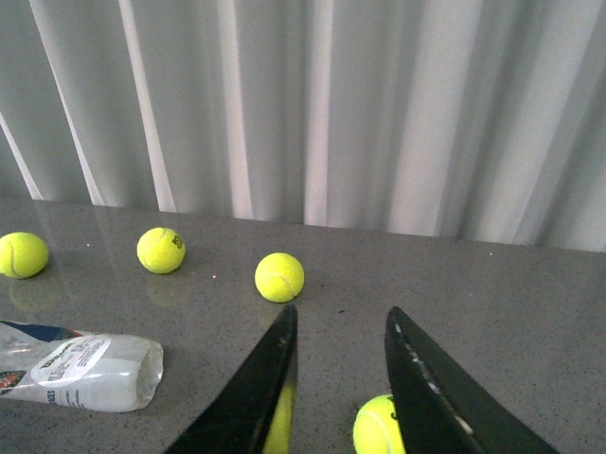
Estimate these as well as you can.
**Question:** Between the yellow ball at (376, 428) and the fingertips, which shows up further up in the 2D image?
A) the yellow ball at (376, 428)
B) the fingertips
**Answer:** B

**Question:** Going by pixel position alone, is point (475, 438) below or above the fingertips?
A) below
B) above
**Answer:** A

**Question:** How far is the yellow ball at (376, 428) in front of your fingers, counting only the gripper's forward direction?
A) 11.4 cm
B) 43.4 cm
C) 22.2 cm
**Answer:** A

